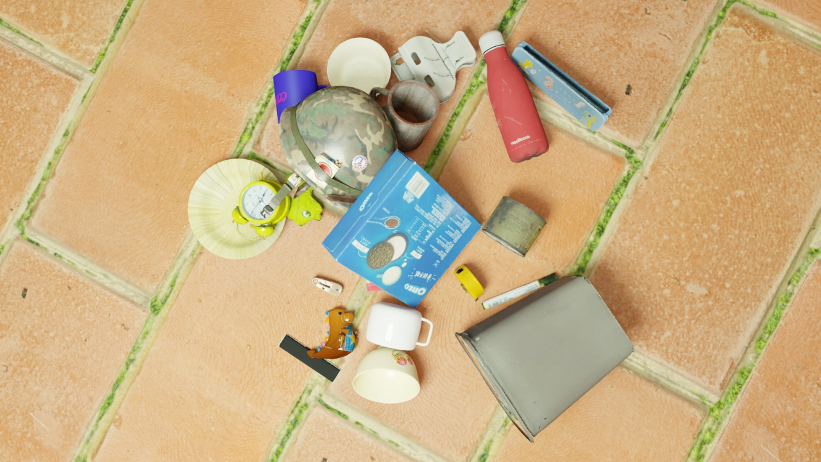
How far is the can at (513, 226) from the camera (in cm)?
104.0
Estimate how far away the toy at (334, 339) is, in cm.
108.0
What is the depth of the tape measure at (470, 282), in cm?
105.8
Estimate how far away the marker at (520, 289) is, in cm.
107.2
